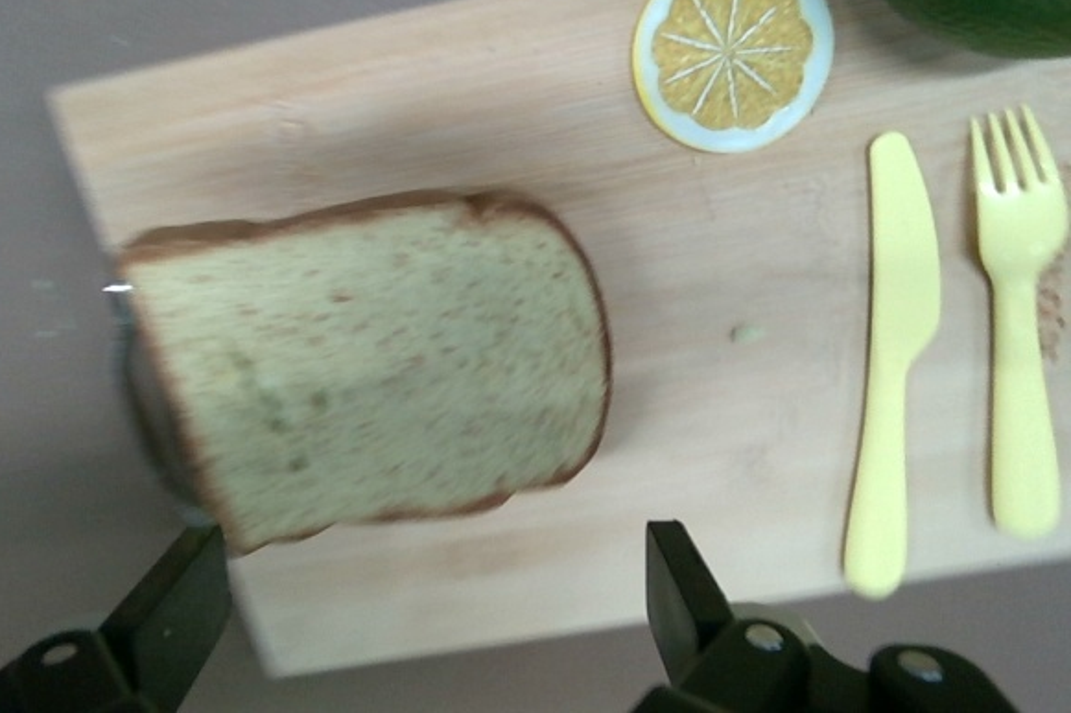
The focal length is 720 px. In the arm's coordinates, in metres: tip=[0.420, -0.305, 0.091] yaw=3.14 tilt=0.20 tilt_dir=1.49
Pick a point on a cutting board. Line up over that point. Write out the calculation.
Cutting board: pixel (729, 260)
Spot straight below the gripper: (453, 387)
Error right in the image ~ 0.091 m
Error up in the image ~ 0.038 m
Image right, in the arm's axes = (cos(yaw), sin(yaw)) = (cos(3.14), sin(3.14)) = (-1.000, 0.002)
Image up, in the arm's axes = (-sin(yaw), cos(yaw)) = (-0.002, -1.000)
Move = error right * image right + error up * image up = 0.091 * (-1.000, 0.002) + 0.038 * (-0.002, -1.000) = (-0.091, -0.038) m
New position = tip + move = (0.420, -0.305) + (-0.091, -0.038) = (0.329, -0.343) m
Distance to move = sqrt((-0.091)**2 + (-0.038)**2) = 0.099 m
Lined up before moving (within 0.02 m)? 0.099 >= 0.02, so no
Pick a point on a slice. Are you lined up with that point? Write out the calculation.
Slice: pixel (393, 358)
Spot straight below the gripper: (453, 387)
Error right in the image ~ -0.019 m
Error up in the image ~ 0.010 m
Image right, in the arm's axes = (cos(yaw), sin(yaw)) = (cos(3.14), sin(3.14)) = (-1.000, 0.002)
Image up, in the arm's axes = (-sin(yaw), cos(yaw)) = (-0.002, -1.000)
Move = error right * image right + error up * image up = -0.019 * (-1.000, 0.002) + 0.010 * (-0.002, -1.000) = (0.019, -0.010) m
New position = tip + move = (0.420, -0.305) + (0.019, -0.010) = (0.439, -0.315) m
Distance to move = sqrt(0.019**2 + (-0.010)**2) = 0.021 m
Lined up (within 0.02 m)? 0.021 >= 0.02, so no
